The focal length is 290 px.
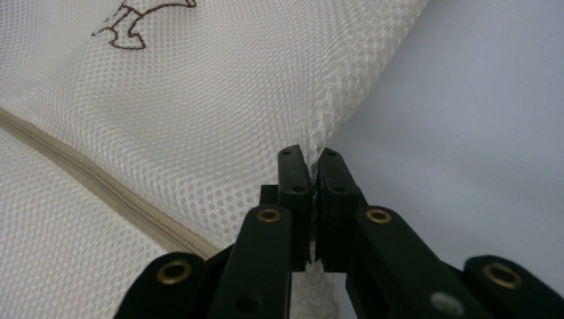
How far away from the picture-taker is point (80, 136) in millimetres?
183

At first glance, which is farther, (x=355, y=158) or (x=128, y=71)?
(x=128, y=71)

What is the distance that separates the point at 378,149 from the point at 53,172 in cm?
20.1

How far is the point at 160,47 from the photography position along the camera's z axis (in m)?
0.206

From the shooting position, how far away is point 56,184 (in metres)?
0.180

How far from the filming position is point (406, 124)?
0.498 feet

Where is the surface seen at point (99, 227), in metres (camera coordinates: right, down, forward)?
(-0.102, 0.038, 0.161)

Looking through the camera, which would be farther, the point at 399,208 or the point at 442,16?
the point at 442,16

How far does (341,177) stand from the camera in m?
0.086

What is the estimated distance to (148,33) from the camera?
21.0 cm

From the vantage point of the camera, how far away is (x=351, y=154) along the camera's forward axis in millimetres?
151

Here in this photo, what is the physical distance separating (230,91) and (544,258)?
0.175m

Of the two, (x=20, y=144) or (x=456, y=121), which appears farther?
(x=20, y=144)

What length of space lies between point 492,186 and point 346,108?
8.1 cm

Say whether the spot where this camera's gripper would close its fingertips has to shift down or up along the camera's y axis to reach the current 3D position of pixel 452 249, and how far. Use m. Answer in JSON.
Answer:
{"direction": "down", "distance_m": 0.031}

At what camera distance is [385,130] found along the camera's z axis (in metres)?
0.153

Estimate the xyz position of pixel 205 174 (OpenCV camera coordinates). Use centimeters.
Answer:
(-3.8, 0.7, 14.4)

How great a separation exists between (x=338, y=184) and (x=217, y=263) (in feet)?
0.127

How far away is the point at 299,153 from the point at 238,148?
0.210 feet

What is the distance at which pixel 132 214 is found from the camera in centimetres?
15.7

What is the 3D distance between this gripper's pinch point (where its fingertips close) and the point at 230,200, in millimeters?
37

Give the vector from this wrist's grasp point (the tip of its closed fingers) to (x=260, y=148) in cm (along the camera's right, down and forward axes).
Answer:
(-2.0, -1.5, 4.6)

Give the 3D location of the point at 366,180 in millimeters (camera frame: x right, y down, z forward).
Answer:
(43, 10, 144)

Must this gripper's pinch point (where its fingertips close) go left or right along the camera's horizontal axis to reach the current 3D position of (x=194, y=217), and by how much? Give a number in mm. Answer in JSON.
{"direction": "left", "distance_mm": 48}

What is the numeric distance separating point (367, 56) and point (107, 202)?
0.522ft
